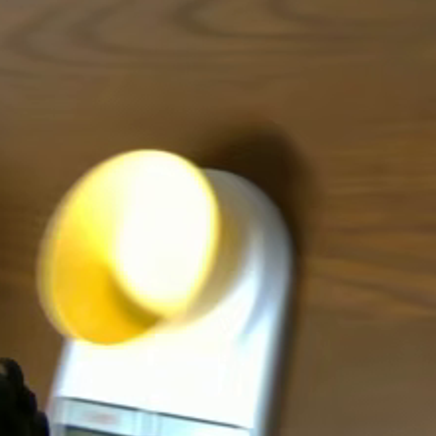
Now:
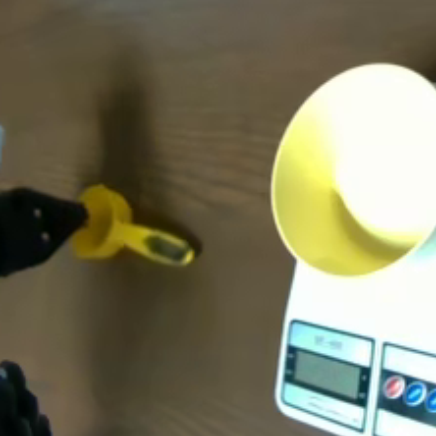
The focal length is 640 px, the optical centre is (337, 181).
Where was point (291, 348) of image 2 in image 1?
[63, 427]
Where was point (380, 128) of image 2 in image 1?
[155, 209]
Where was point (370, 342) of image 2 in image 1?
[137, 412]
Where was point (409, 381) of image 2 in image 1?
out of view
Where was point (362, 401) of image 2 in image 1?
out of view
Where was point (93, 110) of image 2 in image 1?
out of view
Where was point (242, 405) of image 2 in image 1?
out of view
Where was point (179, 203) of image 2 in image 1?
out of view
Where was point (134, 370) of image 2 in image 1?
out of view
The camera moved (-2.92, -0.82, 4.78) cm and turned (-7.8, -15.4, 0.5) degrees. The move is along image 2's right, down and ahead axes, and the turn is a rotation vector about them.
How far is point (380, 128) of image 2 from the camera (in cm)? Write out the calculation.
In image 1: (155, 209)
Lens distortion: small
Corrected for the turn = (155, 209) rotated by (7.8, 15.4, -0.5) degrees = (332, 123)
Parallax in x = 332 - 380 = -48 px
Pixels from centre = 332 - 337 = -5 px
Depth = (focal length * move right - pixels from centre * move ahead) / parallax = (640 * (-2.92) - (-5) * 4.78) / (-48) = (-1868.8 - (-23.9)) / (-48) = -1844.9 / (-48) = 38.4 cm
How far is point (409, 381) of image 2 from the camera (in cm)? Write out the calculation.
In image 1: out of view, so can't triangulate
Estimated depth ~ 36.2 cm
